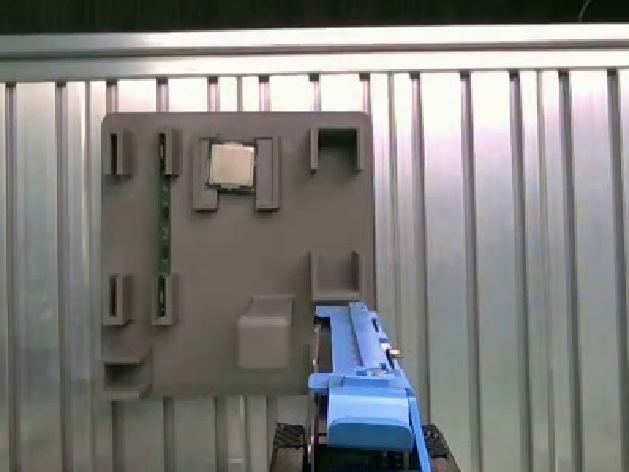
### Jaw opening for the small silver chip at <233, 160>?
approx. 3.2 centimeters

### Distance of the small silver chip at <233, 160> from the lens?
approx. 46.6 centimeters

